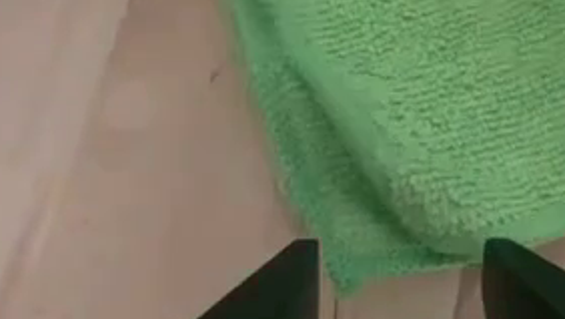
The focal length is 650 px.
Prompt: So is the surface at 559,41 further from the camera than 7 centimetres, would you say? (Y/N)
Response: Y

Prompt: So is the surface at 33,69 further from the camera than 30 centimetres, would you say? (Y/N)
Response: N

Prompt: So is the surface at 525,179 further from the camera than 21 centimetres, would you say? (Y/N)
Response: N

Prompt: So is the surface at 227,77 further from the camera than 11 centimetres, would you say? (Y/N)
Response: Y

Prompt: So is the surface at 65,209 further from the camera than 26 centimetres, would you say? (Y/N)
Response: N

